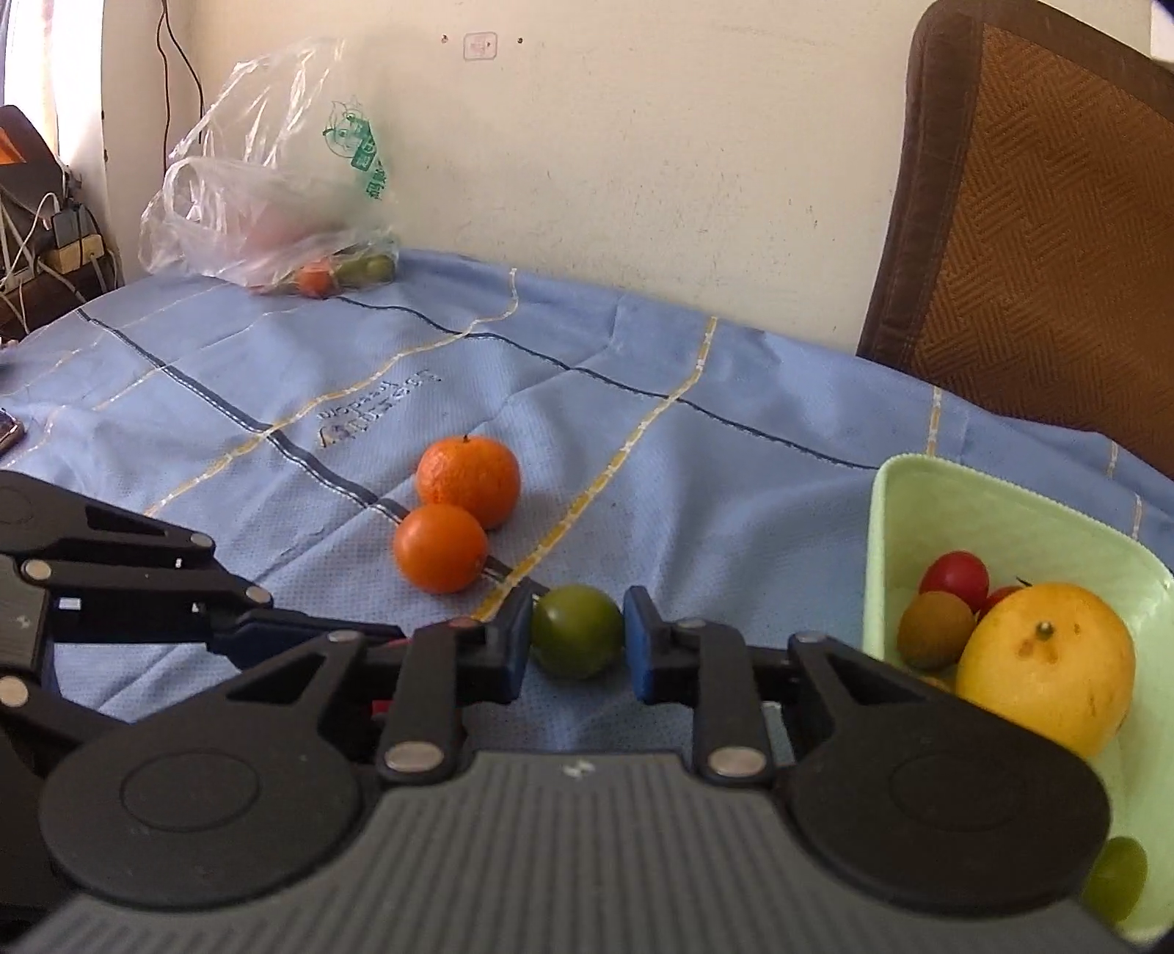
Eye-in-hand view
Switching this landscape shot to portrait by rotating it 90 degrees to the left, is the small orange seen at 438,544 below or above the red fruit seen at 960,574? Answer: Below
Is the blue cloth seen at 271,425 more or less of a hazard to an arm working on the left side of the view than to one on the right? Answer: More
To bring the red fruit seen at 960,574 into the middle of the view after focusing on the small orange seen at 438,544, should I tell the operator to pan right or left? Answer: Right
